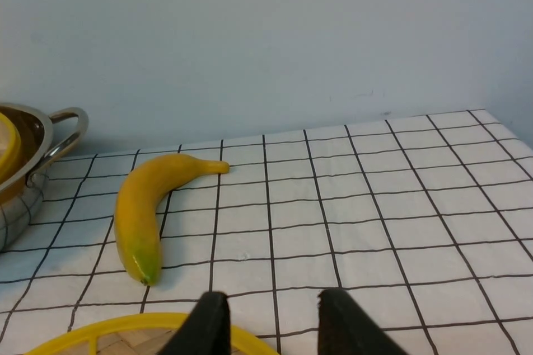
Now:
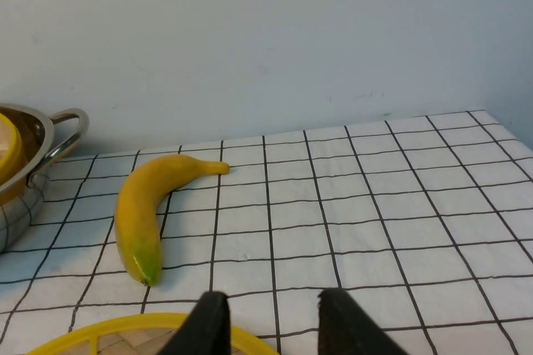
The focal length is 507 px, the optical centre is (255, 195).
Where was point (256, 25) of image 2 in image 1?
[256, 24]
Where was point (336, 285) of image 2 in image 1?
[336, 284]
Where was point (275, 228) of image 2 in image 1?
[275, 227]
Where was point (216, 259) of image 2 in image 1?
[216, 259]
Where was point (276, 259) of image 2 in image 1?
[276, 259]
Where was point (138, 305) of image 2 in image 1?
[137, 305]
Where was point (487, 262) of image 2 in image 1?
[488, 261]
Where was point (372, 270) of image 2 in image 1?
[372, 270]
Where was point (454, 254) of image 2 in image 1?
[455, 254]
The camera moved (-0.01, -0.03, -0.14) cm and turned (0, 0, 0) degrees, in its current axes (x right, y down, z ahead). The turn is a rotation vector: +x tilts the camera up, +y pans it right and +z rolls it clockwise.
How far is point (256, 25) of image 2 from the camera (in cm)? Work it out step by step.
In image 1: (256, 24)
Lens distortion: small
Corrected for the turn = (256, 24) rotated by (0, 0, 0) degrees = (256, 24)
Disparity in y = 24 - 25 = -1 px, too small to triangulate
Depth by eye ≈ 52.6 cm
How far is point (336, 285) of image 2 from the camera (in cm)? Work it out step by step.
In image 1: (336, 284)
Lens distortion: small
Corrected for the turn = (336, 284) rotated by (0, 0, 0) degrees = (336, 284)
Disparity in y = 284 - 285 = -1 px, too small to triangulate
Depth by eye ≈ 37.2 cm
